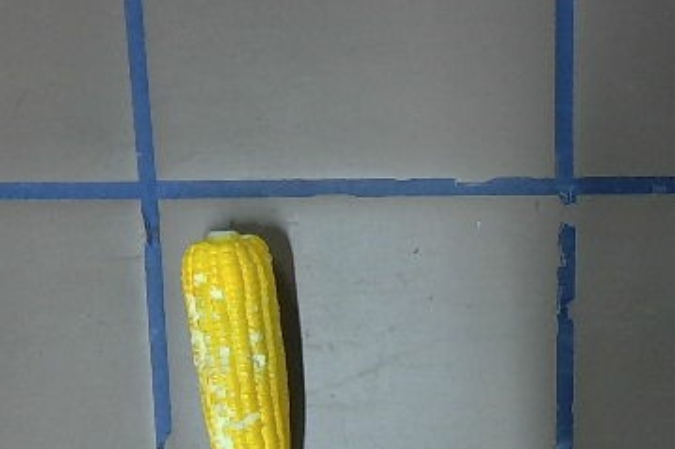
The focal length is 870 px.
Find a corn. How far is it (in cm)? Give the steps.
Position in the image: (232, 301)
Opposite edges: (200, 395), (286, 382)
Apparent size = sqrt((286 - 200)**2 + (395 - 382)**2) = 87 px
Real size ~ 4.6 cm
Depth = focal length * real size / apparent size = 870 * 4.6 / 87 = 46.0 cm
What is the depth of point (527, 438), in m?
0.519
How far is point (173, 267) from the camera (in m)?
0.507
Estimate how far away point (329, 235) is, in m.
0.502
